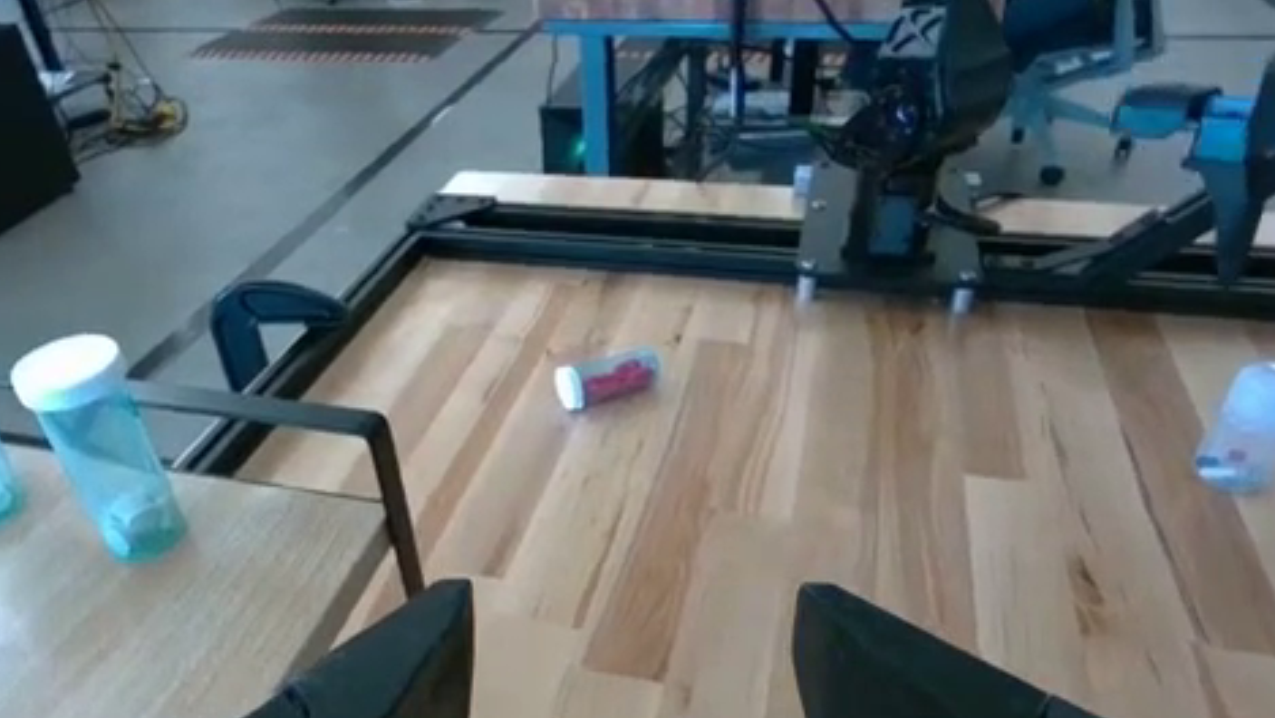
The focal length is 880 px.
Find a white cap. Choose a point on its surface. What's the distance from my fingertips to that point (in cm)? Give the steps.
Where the fingertips would meet: at (652, 626), depth ≈ 11.0 cm
White cap: at (66, 373), depth ≈ 22.5 cm
Forward = object depth - fingertip depth = 22.5 - 11.0 = 11.5 cm
Right of the fingertips ≈ -14.0 cm
Down from the fingertips ≈ -4.4 cm
Total distance = √(forward² + right² + down²) = √(11.5² + (-14.0)² + (-4.4)²) = 18.6 cm
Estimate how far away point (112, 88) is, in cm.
365.8
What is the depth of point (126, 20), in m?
4.873
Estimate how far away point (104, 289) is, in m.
2.537
